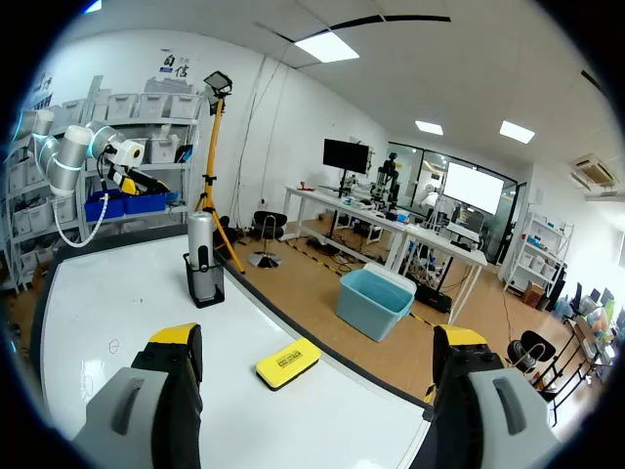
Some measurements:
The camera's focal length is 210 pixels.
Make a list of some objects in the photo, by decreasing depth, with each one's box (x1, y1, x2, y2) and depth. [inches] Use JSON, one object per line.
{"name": "black monitor", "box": [323, 139, 369, 174], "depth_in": 94.5}
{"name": "black stool", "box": [249, 211, 287, 269], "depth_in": 72.7}
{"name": "yellow tripod", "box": [195, 97, 245, 274], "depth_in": 70.0}
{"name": "white long table", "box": [283, 186, 405, 272], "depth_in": 66.2}
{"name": "white projection screen", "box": [443, 162, 504, 215], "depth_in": 57.5}
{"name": "light blue plastic bin", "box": [336, 270, 414, 342], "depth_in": 52.4}
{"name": "white long table", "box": [394, 225, 487, 324], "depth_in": 49.8}
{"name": "black bottle holder", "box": [183, 253, 225, 308], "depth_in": 14.8}
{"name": "silver cylindrical bottle", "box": [188, 212, 216, 300], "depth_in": 13.0}
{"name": "yellow whiteboard eraser", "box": [256, 338, 321, 391], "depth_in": 10.3}

